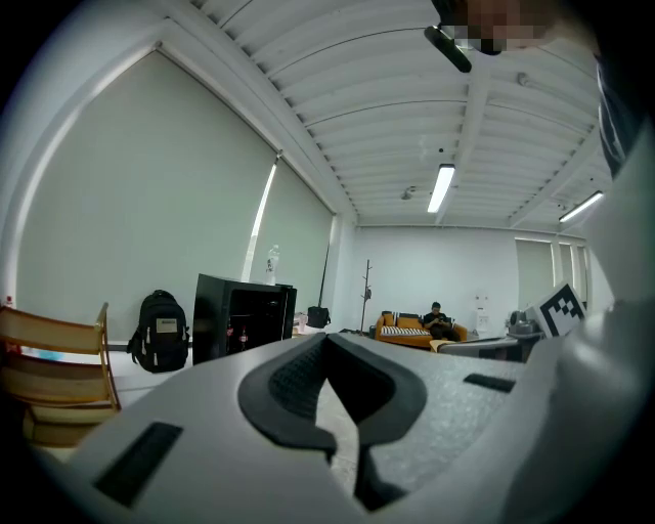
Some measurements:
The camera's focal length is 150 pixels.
Input: Judging from the image, how far is the point at 299,223 from the point at 282,145, in meters? Return JSON.
Output: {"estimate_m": 1.08}
Input: How far from the camera would you say the point at 408,284 is, in meters? Return JSON.
Output: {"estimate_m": 3.40}
Input: i need the depth for the point at 300,285
Answer in meters. Return JSON.
Output: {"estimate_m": 2.34}
